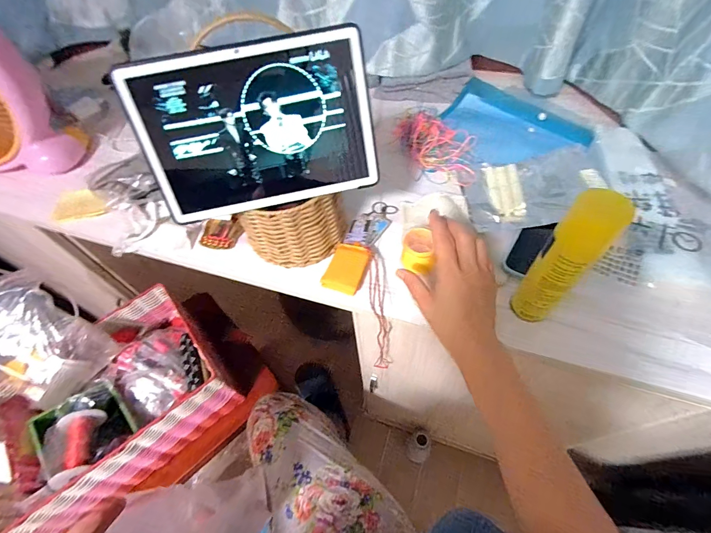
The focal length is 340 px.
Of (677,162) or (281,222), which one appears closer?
(281,222)

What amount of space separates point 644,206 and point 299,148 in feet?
1.580

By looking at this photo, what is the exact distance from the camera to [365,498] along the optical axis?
52.2 cm

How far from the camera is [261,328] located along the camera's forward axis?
3.607ft

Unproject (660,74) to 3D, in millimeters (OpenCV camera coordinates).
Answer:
(462, -290, 516)

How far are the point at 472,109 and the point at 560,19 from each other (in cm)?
18.1

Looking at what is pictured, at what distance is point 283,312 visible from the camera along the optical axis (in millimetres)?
1138

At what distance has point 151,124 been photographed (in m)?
0.342

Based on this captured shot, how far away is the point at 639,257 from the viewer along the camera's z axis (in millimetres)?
434

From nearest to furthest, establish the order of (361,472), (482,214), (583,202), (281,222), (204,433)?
(583,202) → (281,222) → (482,214) → (361,472) → (204,433)

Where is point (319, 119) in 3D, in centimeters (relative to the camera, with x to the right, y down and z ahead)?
(-3.9, -15.6, 36.1)

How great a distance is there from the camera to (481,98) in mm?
672

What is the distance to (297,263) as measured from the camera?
475 mm

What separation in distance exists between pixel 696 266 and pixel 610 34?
0.434 m

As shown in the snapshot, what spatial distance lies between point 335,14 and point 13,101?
0.567 metres

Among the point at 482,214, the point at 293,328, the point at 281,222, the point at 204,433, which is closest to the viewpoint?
the point at 281,222

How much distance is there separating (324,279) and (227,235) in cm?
18.7

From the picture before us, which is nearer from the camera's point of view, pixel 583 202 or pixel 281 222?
pixel 583 202

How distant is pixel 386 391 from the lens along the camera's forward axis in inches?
30.43

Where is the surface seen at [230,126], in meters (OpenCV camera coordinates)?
(-0.128, -0.144, 0.350)

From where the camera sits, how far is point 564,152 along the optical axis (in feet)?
1.799

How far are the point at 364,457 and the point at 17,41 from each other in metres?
1.479

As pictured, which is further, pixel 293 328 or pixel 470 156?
pixel 293 328
